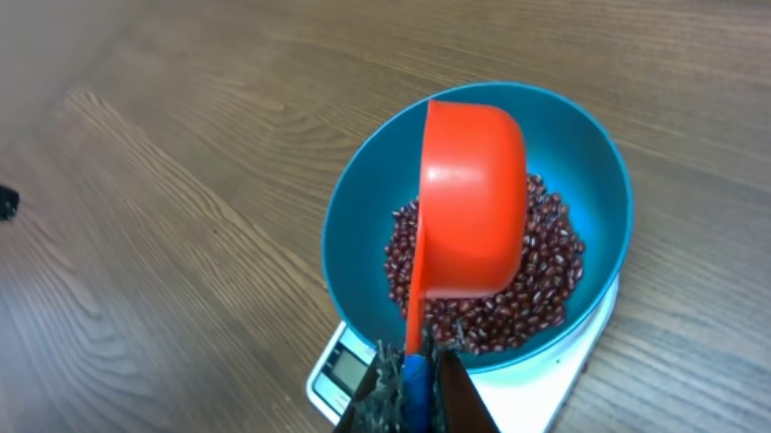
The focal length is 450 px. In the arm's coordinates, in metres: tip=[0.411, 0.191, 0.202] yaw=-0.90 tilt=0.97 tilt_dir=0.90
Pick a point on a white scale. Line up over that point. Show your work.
White scale: at (539, 391)
Going straight down, the gripper lands at: (535, 423)
Offset right in the picture ≈ 0.004 m
Offset up in the picture ≈ 0.018 m
Picture right, in the arm's axes = (cos(yaw), sin(yaw)) = (cos(-0.90), sin(-0.90)) = (0.622, -0.783)
Picture up, in the arm's axes = (-sin(yaw), cos(yaw)) = (0.783, 0.622)
Move = offset right × picture right + offset up × picture up = 0.004 × (0.622, -0.783) + 0.018 × (0.783, 0.622) = (0.017, 0.008) m
Target = tip + move = (0.411, 0.191) + (0.017, 0.008) = (0.428, 0.199) m
Distance to move = √(0.017² + 0.008²) = 0.019 m
Already lined up (within 0.02 m)? 0.019 < 0.02, so yes
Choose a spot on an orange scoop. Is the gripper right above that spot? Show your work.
Orange scoop: at (472, 197)
Going straight down, the gripper lands at: (535, 423)
Offset right in the picture ≈ 0.010 m (measured parallel to the ground, though from here the point appears left of the landing spot)
Offset up in the picture ≈ 0.040 m
Picture right, in the arm's axes = (cos(yaw), sin(yaw)) = (cos(-0.90), sin(-0.90)) = (0.622, -0.783)
Picture up, in the arm's axes = (-sin(yaw), cos(yaw)) = (0.783, 0.622)
Move = offset right × picture right + offset up × picture up = 0.010 × (0.622, -0.783) + 0.040 × (0.783, 0.622) = (0.038, 0.017) m
Target = tip + move = (0.411, 0.191) + (0.038, 0.017) = (0.449, 0.208) m
Distance to move = √(0.038² + 0.017²) = 0.042 m
Lined up (within 0.02 m)? 0.042 ≥ 0.02, so no
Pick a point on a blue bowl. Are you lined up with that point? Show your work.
Blue bowl: at (606, 187)
Going straight down, the gripper lands at: (535, 423)
Offset right in the picture ≈ 0.056 m
Offset up in the picture ≈ 0.109 m
Picture right, in the arm's axes = (cos(yaw), sin(yaw)) = (cos(-0.90), sin(-0.90)) = (0.622, -0.783)
Picture up, in the arm's axes = (-sin(yaw), cos(yaw)) = (0.783, 0.622)
Move = offset right × picture right + offset up × picture up = 0.056 × (0.622, -0.783) + 0.109 × (0.783, 0.622) = (0.120, 0.024) m
Target = tip + move = (0.411, 0.191) + (0.120, 0.024) = (0.531, 0.215) m
Distance to move = √(0.120² + 0.024²) = 0.122 m
Lined up (within 0.02 m)? 0.122 ≥ 0.02, so no
